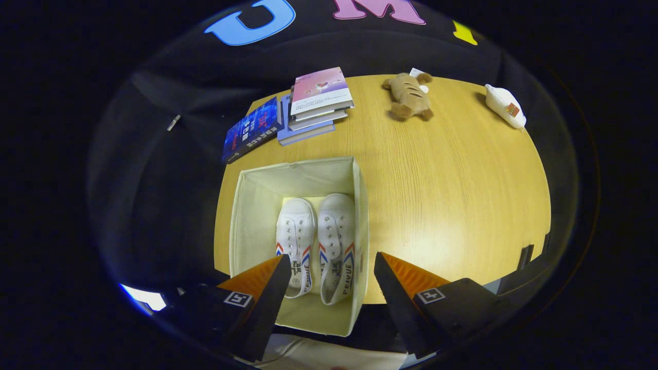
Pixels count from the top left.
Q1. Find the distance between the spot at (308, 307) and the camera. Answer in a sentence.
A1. I'd say 23.9cm.

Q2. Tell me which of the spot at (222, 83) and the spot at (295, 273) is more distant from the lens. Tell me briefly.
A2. The spot at (222, 83), I'd say.

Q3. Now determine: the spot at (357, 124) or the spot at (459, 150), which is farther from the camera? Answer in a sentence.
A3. I think the spot at (357, 124).

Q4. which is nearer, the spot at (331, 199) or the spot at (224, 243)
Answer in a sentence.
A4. The spot at (331, 199) is in front.

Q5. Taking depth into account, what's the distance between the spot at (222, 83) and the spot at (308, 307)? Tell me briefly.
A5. Close to 104.8cm.

